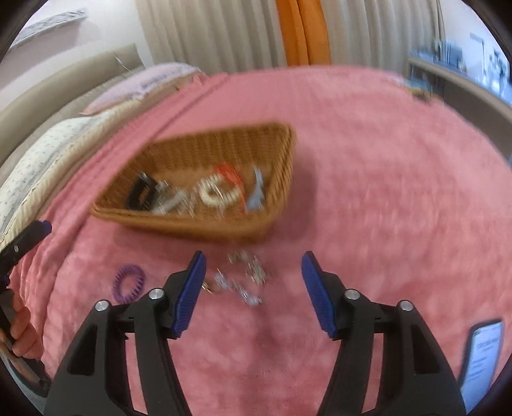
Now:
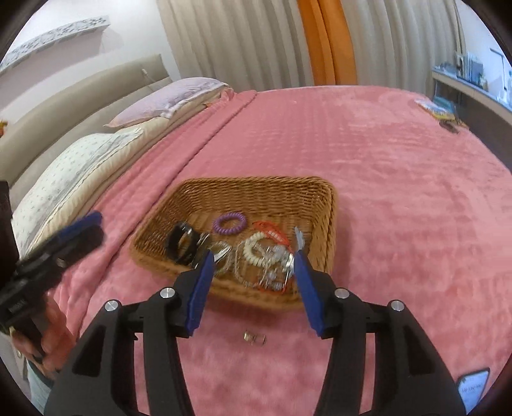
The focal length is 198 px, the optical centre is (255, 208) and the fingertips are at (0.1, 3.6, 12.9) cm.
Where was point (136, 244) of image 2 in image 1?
[99, 203]
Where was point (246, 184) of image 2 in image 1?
[207, 138]
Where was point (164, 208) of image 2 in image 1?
[128, 169]
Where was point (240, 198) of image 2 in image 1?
[201, 151]
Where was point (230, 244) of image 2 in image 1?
[188, 189]
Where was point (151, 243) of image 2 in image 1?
[115, 201]
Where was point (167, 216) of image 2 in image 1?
[131, 176]
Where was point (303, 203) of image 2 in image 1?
[264, 147]
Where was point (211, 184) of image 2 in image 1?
[173, 143]
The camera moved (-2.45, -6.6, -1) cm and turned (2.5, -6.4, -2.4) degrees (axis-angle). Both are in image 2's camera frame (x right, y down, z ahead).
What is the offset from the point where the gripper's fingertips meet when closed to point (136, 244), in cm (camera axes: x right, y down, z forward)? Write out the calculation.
Match in image 1: (99, 203)
Lens distortion: too large to triangulate
Depth by eye: about 26.6 cm
Right of the camera: about -18.7 cm
Down from the camera: about 5.6 cm
Offset = (right, down, depth) - fingertips = (-18.7, 5.6, 26.6) - (0.1, 3.6, 12.9) = (-18.8, 2.0, 13.7) cm
Between the fingers? no
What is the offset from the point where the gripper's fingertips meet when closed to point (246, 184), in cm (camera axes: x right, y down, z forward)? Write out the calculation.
Match in image 1: (207, 138)
Lens distortion: too large to triangulate
Depth by eye: about 31.5 cm
Right of the camera = (x - centre x) * depth / focal length = (246 - 255) * 31.5 / 198 = -1.4 cm
Down from the camera = (y - centre y) * depth / focal length = (184 - 208) * 31.5 / 198 = -3.8 cm
Offset = (right, down, depth) - fingertips = (-1.4, -3.8, 31.5) - (0.1, 3.6, 12.9) = (-1.5, -7.4, 18.6) cm
Between the fingers? no
